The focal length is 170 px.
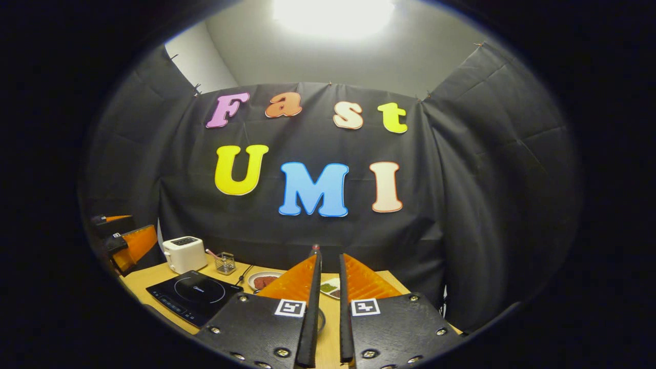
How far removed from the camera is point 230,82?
68.87 inches

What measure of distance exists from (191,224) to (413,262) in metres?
1.32

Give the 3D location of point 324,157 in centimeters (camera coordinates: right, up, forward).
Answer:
(-2.6, 19.0, 86.7)

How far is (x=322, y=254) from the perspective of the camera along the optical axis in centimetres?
77.0

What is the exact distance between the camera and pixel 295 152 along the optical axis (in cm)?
86.9

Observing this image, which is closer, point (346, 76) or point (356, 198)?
point (356, 198)

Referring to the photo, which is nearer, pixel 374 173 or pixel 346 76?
pixel 374 173

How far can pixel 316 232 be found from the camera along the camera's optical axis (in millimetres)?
789

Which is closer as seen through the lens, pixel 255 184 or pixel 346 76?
pixel 255 184

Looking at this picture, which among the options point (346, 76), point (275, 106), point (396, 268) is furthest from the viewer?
point (346, 76)

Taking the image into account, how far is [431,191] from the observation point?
0.78 meters

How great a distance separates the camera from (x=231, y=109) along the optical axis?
90.2 cm

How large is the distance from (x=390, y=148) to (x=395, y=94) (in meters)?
0.60

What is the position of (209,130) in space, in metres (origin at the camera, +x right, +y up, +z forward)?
(-0.816, 0.451, 0.830)

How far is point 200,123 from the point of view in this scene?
2.663 ft

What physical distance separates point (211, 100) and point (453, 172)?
1755 mm

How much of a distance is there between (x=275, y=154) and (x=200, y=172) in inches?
20.57

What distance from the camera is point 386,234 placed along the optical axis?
2.547 feet

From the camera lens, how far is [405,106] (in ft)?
3.15

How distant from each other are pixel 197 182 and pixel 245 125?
1.701 ft

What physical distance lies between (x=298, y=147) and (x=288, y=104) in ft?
1.34

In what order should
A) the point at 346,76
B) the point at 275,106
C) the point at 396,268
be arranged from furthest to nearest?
1. the point at 346,76
2. the point at 275,106
3. the point at 396,268

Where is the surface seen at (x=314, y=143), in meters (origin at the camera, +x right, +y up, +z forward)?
(-0.079, 0.288, 0.884)
